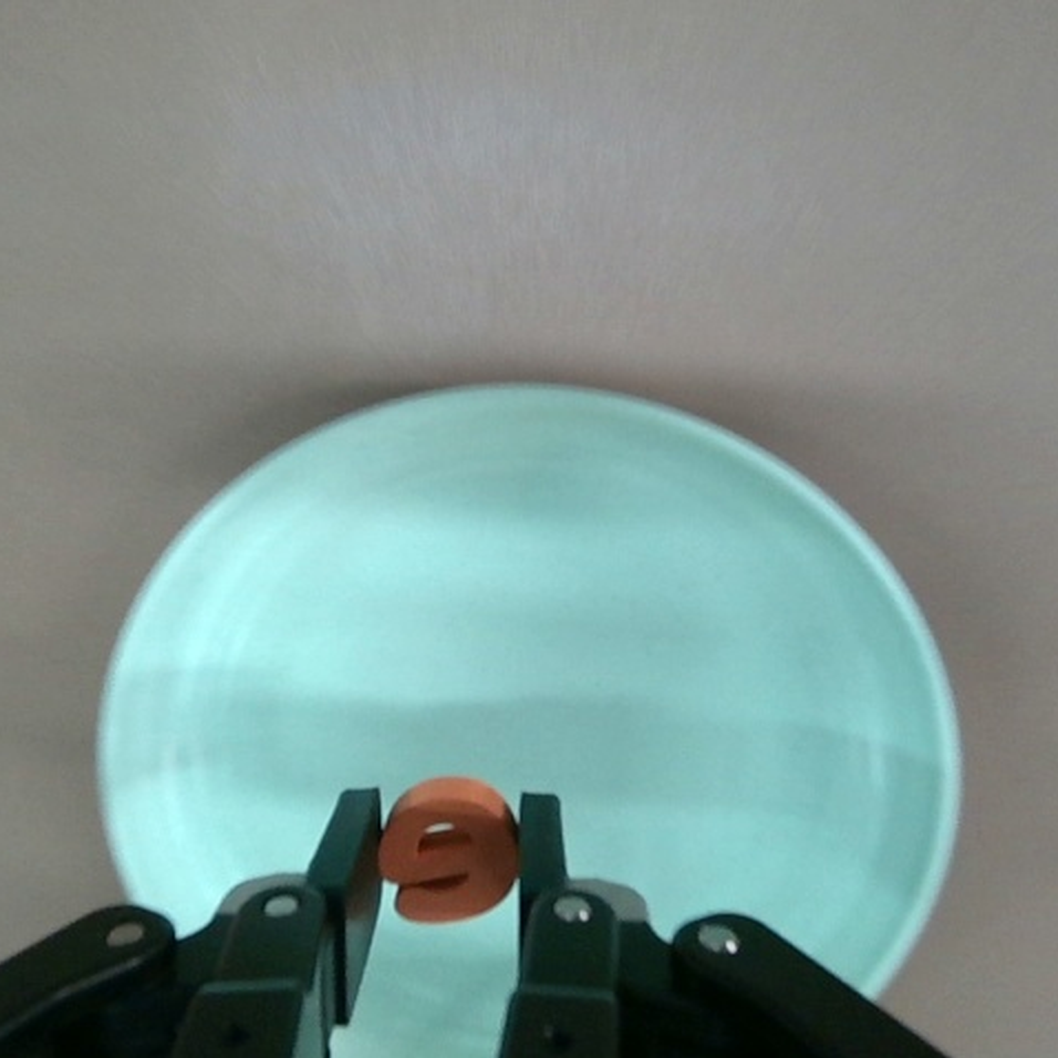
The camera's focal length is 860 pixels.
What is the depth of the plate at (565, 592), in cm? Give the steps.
Physical size: about 18.4 cm
Opposite edges: (122, 636), (953, 711)
Apparent size = sqrt((953 - 122)^2 + (711 - 636)^2) = 834 px
Distance = focal length * physical size / apparent size = 860 * 18.4 / 834 = 19.0 cm
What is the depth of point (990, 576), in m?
0.20
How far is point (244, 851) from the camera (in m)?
0.22
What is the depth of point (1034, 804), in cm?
21.8
